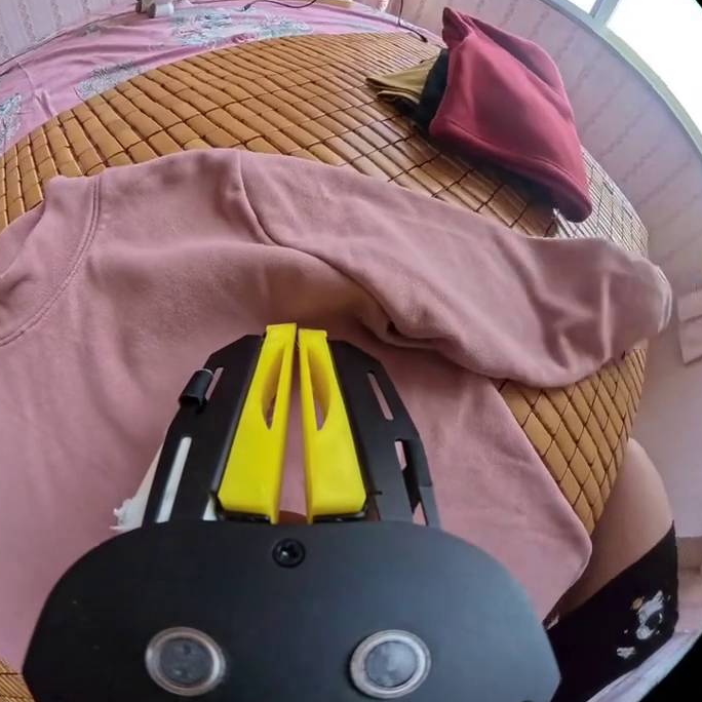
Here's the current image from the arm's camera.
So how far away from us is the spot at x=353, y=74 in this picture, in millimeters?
Estimated at 309 millimeters.
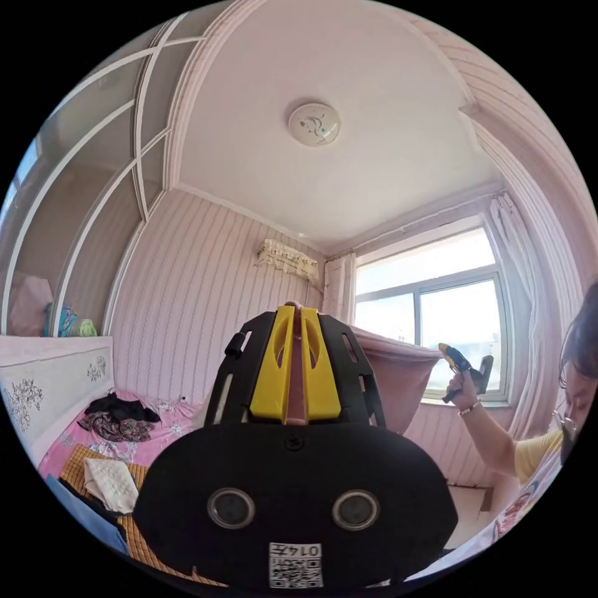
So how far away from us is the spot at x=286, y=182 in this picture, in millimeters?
Estimated at 1899 millimeters.
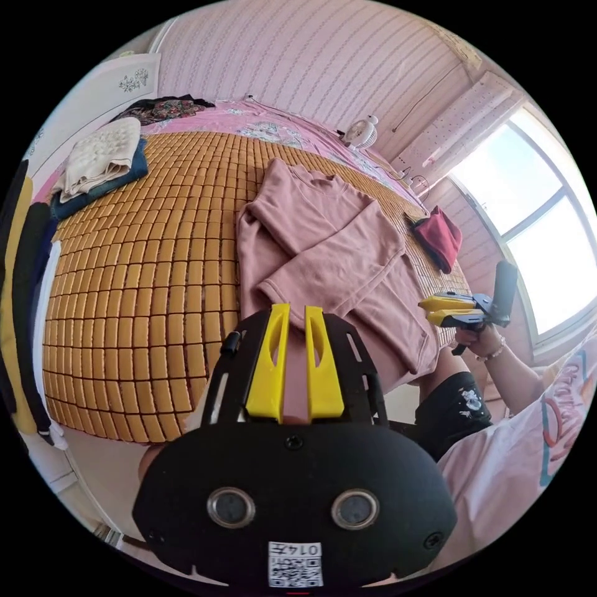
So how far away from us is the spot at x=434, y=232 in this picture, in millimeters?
Estimated at 577 millimeters.
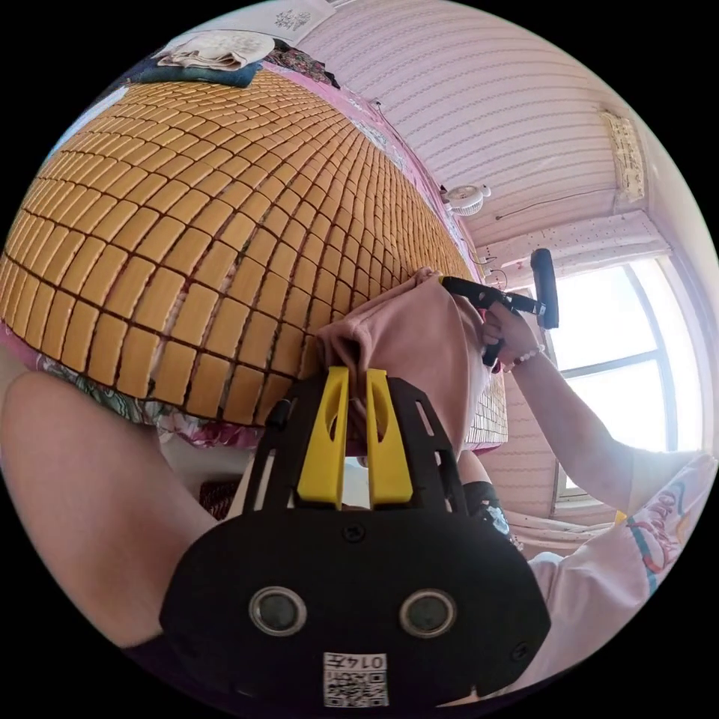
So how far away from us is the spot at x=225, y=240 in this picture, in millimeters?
Estimated at 123 millimeters.
